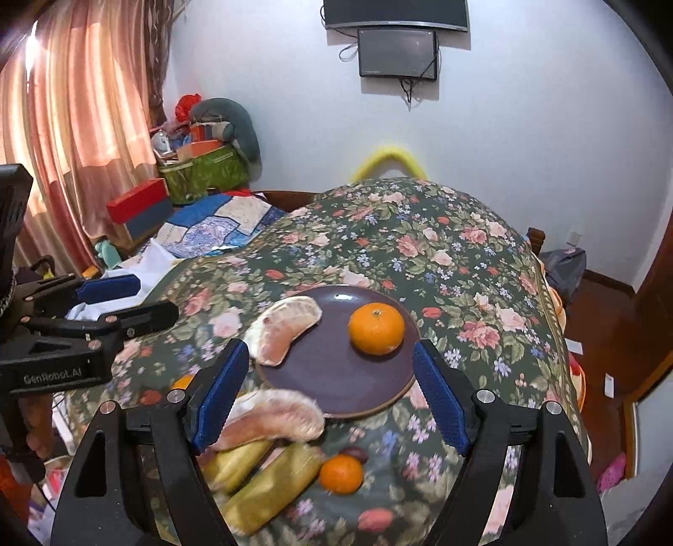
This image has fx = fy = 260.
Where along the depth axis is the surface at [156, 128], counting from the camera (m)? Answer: 1.362 m
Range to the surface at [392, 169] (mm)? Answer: 1352 mm
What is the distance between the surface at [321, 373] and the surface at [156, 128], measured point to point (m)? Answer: 2.052 m
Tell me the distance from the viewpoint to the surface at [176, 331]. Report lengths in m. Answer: 0.308 m
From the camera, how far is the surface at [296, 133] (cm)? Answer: 143.1 cm
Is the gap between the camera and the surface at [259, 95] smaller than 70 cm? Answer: nope
